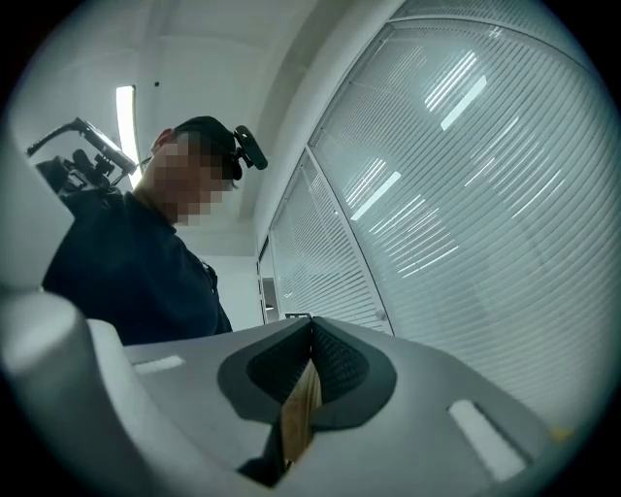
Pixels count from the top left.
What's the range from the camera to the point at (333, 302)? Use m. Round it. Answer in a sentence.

Seen from the camera, the point at (333, 302) lies at a depth of 0.70m.

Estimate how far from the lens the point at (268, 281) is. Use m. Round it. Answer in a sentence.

The depth of the point at (268, 281) is 2.34m.

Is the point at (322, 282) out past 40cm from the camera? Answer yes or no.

yes

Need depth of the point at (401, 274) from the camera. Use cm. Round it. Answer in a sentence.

From the lens, the point at (401, 274) is about 42cm away.

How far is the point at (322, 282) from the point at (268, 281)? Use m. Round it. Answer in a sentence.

The Euclidean distance from the point at (322, 282) to the point at (268, 281) measures 1.78m.

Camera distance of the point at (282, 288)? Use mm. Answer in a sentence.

The distance from the camera to the point at (282, 288) is 1340mm.

